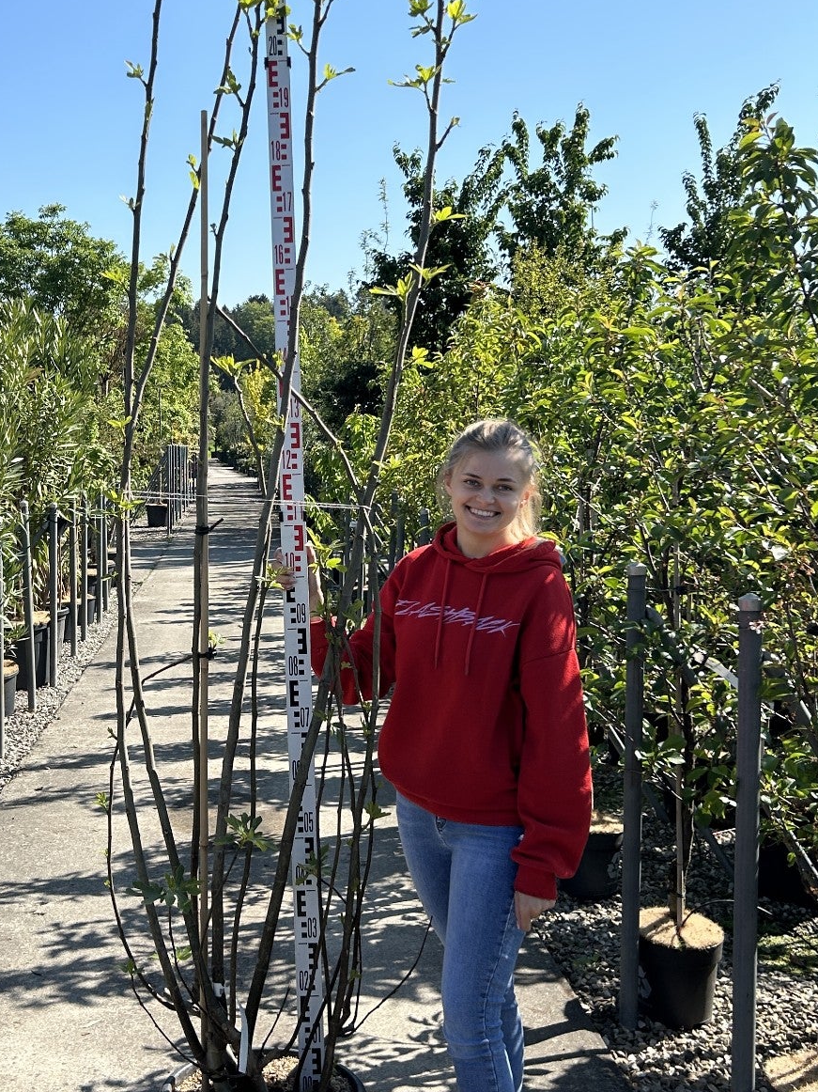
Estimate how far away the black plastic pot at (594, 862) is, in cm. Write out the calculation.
Endpoints: (620, 825), (578, 900)
Actual size ≈ 34.1 cm
Size in the image = √((620 - 578)² + (900 - 825)²) = 86 px
Focal length ≈ 1270 px
Distance = focal length · actual size / size in the image = 1270 · 34.1 / 86 = 503.6 cm
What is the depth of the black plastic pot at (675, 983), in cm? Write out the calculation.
Endpoints: (680, 949), (680, 1029)
Actual size ≈ 24.8 cm
Size in the image = 1029 - 949 = 80 px
Distance = focal length · actual size / size in the image = 1270 · 24.8 / 80 = 393.7 cm
